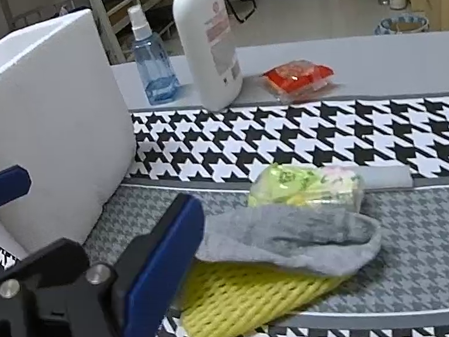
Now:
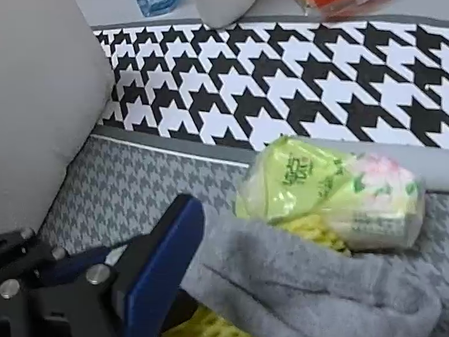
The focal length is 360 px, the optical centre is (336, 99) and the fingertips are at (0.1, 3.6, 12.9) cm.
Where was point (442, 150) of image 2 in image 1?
[375, 167]
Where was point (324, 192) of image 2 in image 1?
[303, 185]
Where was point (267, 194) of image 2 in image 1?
[270, 187]
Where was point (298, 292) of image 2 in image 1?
[295, 244]
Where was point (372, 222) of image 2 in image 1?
[333, 197]
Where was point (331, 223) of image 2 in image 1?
[309, 201]
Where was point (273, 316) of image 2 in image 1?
[281, 259]
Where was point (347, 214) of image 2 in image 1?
[318, 194]
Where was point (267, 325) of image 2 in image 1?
[277, 265]
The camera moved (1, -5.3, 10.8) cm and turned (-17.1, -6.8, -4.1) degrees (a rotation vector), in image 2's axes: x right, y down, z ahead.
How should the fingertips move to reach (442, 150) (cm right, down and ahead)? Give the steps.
Match in image 1: (375, 167)
Lens distortion: small
Without the rotation = (375, 167) rotated by (17.1, 6.8, 4.1) degrees = (417, 63)
Parallax in y = 63 − 150 = -87 px
Pixels from centre = 63 − 99 = -36 px
Depth = (focal length × move down − pixels from centre × move ahead) / parallax = (360 × (-5.3) − (-36) × 10.8) / (-87) = (-1908 − (-388.8)) / (-87) = -1519.2 / (-87) = 17.5 cm
Right of the camera ≈ 5.4 cm
Down from the camera ≈ 2.6 cm
From the fingertips = (right, down, depth) − fingertips = (5.4, 2.6, 17.5) − (0.1, 3.6, 12.9) = (5.3, -1.0, 4.6) cm
Is that point where the fingertips would close? no
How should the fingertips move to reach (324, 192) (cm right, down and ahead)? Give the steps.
Match in image 1: (303, 185)
Lens distortion: small
Without the rotation = (303, 185) rotated by (17.1, 6.8, 4.1) degrees = (344, 75)
Parallax in y = 75 − 192 = -117 px
Pixels from centre = 75 − 99 = -24 px
Depth = (focal length × move down − pixels from centre × move ahead) / parallax = (360 × (-5.3) − (-24) × 10.8) / (-117) = (-1908 − (-259.2)) / (-117) = -1648.8 / (-117) = 14.1 cm
Right of the camera = (x − centre x) × depth / focal length = (324 − 336) × 14.1 / 360 = -0.5 cm
Down from the camera = (y − centre y) × depth / focal length = (192 − 99) × 14.1 / 360 = 3.6 cm
From the fingertips = (right, down, depth) − fingertips = (-0.5, 3.6, 14.1) − (0.1, 3.6, 12.9) = (-0.6, 0.0, 1.2) cm
Is that point where the fingertips would close? maybe
